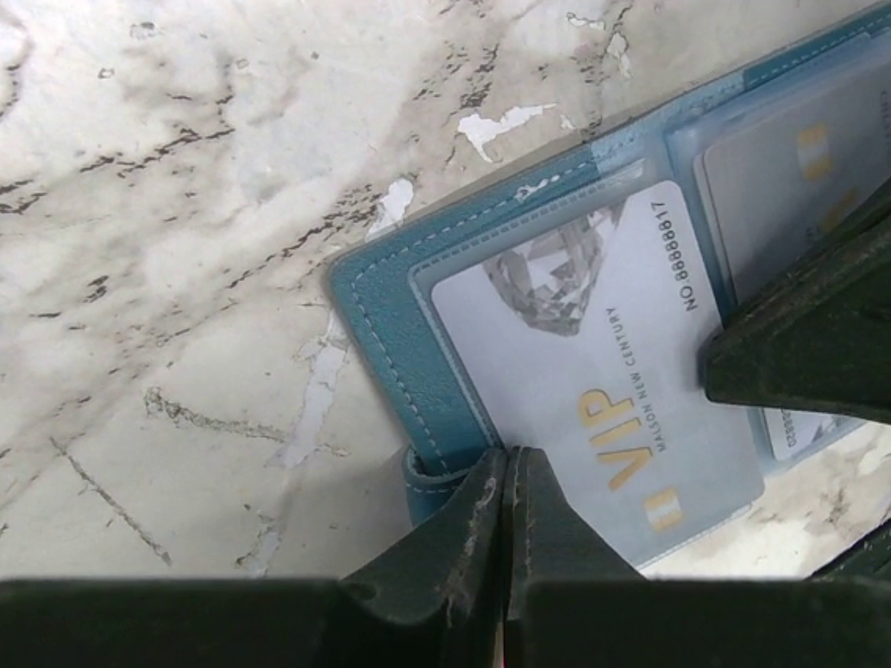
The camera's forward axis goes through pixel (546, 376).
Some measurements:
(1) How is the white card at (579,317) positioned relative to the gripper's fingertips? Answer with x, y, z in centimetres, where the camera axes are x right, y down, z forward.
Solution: [1.4, -3.1, -0.4]
